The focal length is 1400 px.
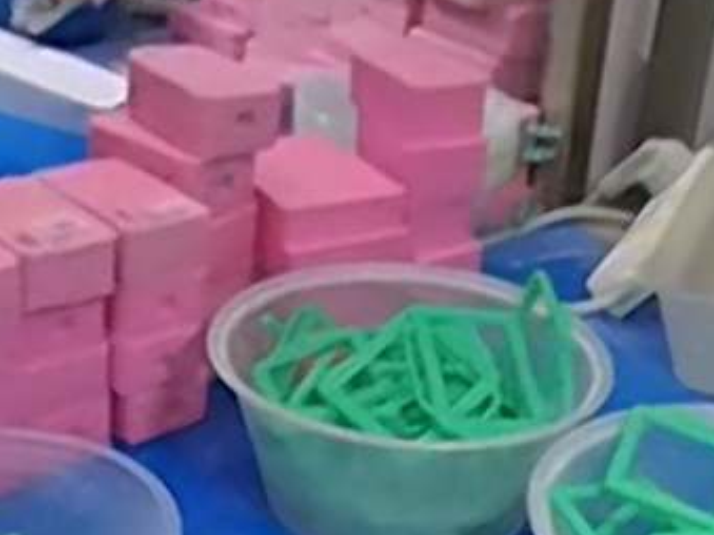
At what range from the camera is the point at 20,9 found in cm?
109.8

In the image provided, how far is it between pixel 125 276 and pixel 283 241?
0.299 feet

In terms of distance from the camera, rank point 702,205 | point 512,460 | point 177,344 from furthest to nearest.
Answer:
1. point 702,205
2. point 177,344
3. point 512,460

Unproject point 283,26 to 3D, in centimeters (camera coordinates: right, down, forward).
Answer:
(-5.7, -19.1, 114.0)

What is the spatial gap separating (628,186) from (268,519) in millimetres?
392

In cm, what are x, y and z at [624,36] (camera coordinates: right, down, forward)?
(17.4, -15.0, 91.4)

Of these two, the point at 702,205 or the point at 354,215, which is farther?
the point at 702,205

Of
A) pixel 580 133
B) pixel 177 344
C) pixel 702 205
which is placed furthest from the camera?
pixel 580 133

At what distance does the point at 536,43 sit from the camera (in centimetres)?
96.3

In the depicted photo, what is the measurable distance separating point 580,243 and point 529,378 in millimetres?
324

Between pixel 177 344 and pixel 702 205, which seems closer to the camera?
pixel 177 344

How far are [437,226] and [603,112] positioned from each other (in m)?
0.255

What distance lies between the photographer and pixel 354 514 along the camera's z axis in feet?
1.843

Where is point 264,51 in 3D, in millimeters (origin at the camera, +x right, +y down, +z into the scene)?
(-73, -171, 1144)

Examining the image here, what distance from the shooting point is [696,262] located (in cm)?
76.8

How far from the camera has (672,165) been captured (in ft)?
2.901

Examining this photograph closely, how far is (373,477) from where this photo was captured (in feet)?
1.788

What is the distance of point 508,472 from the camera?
21.59 inches

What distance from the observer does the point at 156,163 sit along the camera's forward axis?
652 millimetres

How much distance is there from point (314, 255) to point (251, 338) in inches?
2.83

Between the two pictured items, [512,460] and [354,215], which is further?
[354,215]

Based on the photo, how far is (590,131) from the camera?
3.068 ft

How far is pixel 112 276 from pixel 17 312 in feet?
0.150
